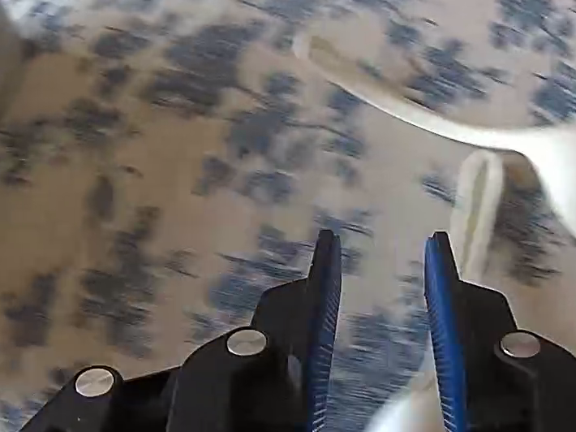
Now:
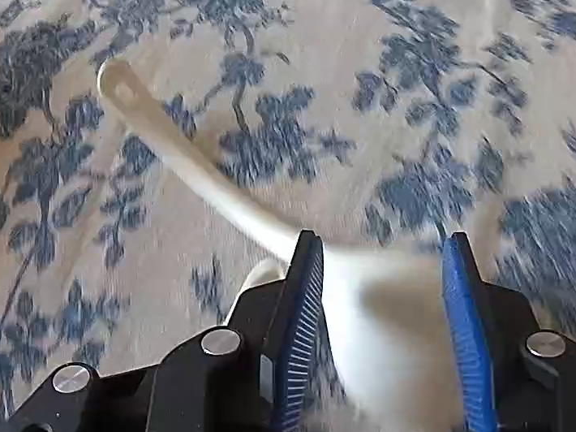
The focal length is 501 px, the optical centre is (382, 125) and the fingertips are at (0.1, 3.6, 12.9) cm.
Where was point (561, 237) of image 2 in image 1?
out of view
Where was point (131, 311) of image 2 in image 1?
[379, 217]
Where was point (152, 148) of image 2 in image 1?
[357, 95]
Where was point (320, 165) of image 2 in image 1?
[488, 88]
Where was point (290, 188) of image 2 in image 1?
[472, 106]
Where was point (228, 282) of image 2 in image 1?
[454, 179]
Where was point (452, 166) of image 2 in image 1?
out of view
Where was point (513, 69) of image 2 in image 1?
out of view
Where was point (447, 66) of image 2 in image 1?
[547, 12]
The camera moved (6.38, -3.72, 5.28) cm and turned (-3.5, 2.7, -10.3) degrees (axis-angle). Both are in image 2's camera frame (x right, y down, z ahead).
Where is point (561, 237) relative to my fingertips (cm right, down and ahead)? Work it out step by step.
Same point in image 1: out of view, so can't triangulate
Depth ≈ 17.8 cm
Right of the camera ≈ 6.8 cm
Down from the camera ≈ 4.2 cm
Offset = (right, down, depth) − fingertips = (6.8, 4.2, 17.8) − (0.1, 3.6, 12.9) = (6.7, 0.6, 4.9) cm
If I closed now, would that point be between the fingertips? no
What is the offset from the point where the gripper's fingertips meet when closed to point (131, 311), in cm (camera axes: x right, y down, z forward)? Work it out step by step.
Same point in image 1: (379, 217)
Lens distortion: too large to triangulate
Depth ≈ 13.6 cm
Right of the camera ≈ -7.9 cm
Down from the camera ≈ 5.9 cm
Offset = (right, down, depth) − fingertips = (-7.9, 5.9, 13.6) − (0.1, 3.6, 12.9) = (-8.0, 2.3, 0.7) cm
If I closed now, would that point be between the fingertips? no
